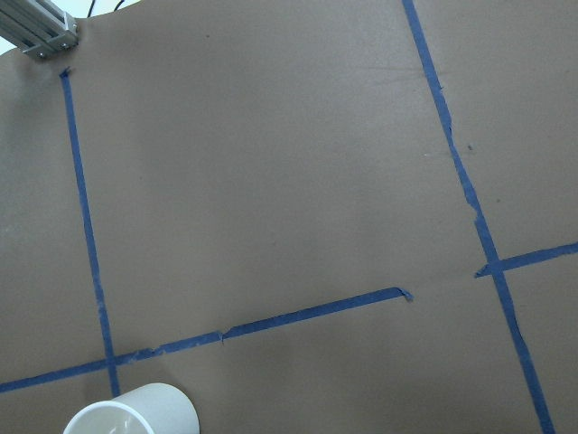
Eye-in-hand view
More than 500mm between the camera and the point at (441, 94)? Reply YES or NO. NO
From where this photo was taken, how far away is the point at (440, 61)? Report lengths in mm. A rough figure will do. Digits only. 412
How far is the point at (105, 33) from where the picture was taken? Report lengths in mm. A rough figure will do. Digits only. 501
